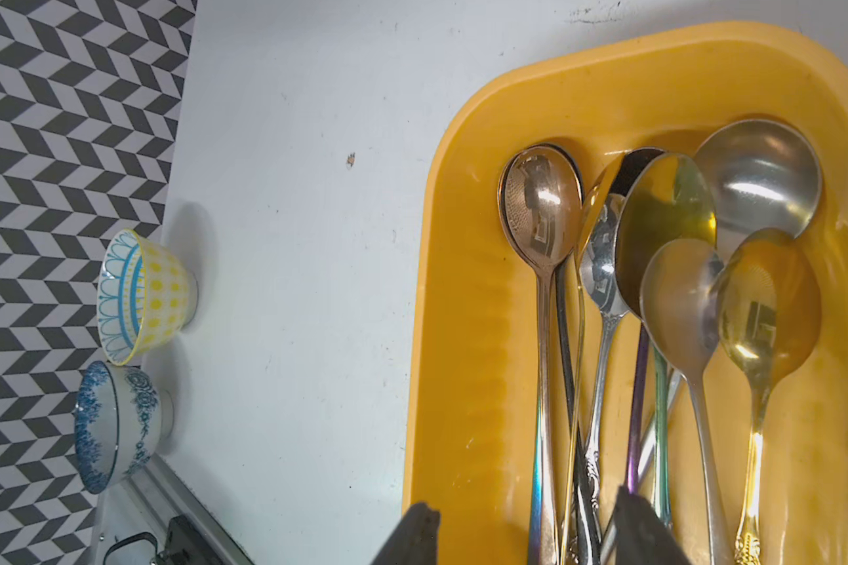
Query: The distance from the gripper fingertips to the box located at 450,331 is what?
Result: About 11.2 cm from the box located at 450,331.
